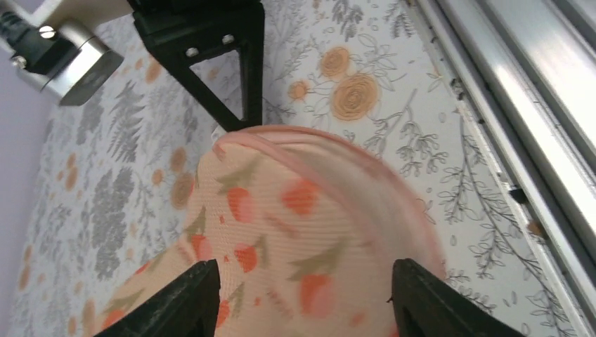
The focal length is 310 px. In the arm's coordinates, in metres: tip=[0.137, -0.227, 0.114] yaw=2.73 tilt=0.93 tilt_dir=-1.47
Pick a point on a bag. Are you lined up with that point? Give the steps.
Bag: pixel (307, 217)
Going straight down, the gripper lands at: (382, 275)
Offset right in the picture ≈ -0.031 m
Offset up in the picture ≈ 0.028 m
Picture right, in the arm's axes = (cos(yaw), sin(yaw)) = (cos(2.73), sin(2.73)) = (-0.916, 0.400)
Picture up, in the arm's axes = (-sin(yaw), cos(yaw)) = (-0.400, -0.916)
Move = offset right × picture right + offset up × picture up = -0.031 × (-0.916, 0.400) + 0.028 × (-0.400, -0.916) = (0.017, -0.038) m
Target = tip + move = (0.137, -0.227) + (0.017, -0.038) = (0.154, -0.265) m
Distance to move = √(0.017² + (-0.038)²) = 0.042 m
Lined up (within 0.02 m)? 0.042 ≥ 0.02, so no
